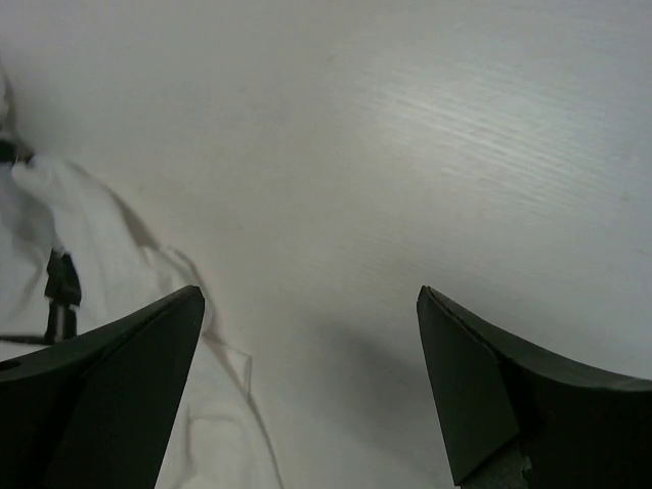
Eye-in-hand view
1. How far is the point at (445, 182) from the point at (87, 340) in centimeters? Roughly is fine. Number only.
21
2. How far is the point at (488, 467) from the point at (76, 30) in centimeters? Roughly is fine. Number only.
43
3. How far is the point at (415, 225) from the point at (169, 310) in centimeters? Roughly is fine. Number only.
18
